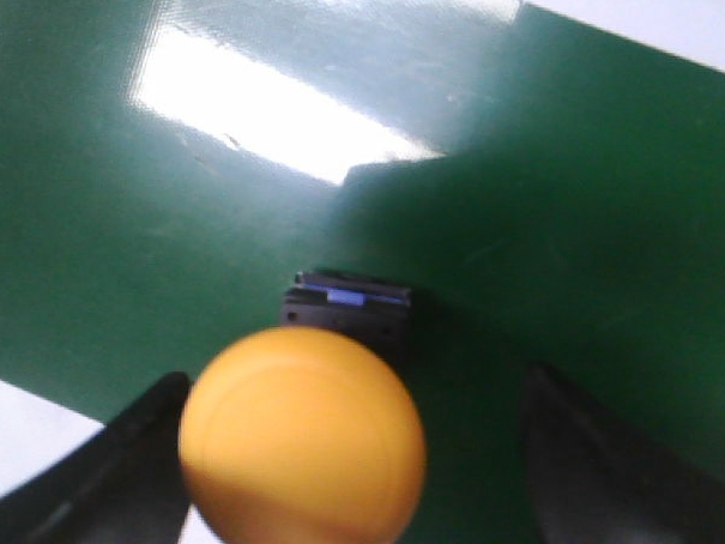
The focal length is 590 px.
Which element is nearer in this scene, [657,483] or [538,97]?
[657,483]

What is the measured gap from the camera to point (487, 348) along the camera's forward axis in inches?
6.36

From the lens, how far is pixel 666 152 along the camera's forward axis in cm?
15.1

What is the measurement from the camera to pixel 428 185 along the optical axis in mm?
157

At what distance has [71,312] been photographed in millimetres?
172

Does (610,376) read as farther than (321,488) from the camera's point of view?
Yes

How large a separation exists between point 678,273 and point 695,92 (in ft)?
0.150

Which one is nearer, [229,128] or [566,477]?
[566,477]

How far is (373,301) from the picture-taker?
0.133 meters

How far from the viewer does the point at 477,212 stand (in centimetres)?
15.7

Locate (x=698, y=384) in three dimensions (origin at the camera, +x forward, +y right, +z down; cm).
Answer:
(15.8, 8.7, 2.9)

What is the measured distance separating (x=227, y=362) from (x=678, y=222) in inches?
4.77

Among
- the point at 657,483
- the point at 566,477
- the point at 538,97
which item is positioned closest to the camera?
the point at 657,483

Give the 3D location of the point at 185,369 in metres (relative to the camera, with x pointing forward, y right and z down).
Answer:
(0.170, -0.051, 0.028)

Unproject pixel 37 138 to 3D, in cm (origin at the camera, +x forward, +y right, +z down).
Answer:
(16.6, -9.2, -3.8)

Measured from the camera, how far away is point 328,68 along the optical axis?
0.156 m

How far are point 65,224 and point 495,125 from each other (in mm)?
123

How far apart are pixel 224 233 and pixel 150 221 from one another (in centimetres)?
2.2

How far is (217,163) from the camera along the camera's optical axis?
16.2cm

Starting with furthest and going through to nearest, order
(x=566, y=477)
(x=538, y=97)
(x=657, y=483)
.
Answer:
(x=538, y=97) → (x=566, y=477) → (x=657, y=483)

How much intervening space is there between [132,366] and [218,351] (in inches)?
1.03

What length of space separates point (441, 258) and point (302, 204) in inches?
1.60

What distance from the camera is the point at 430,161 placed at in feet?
0.513
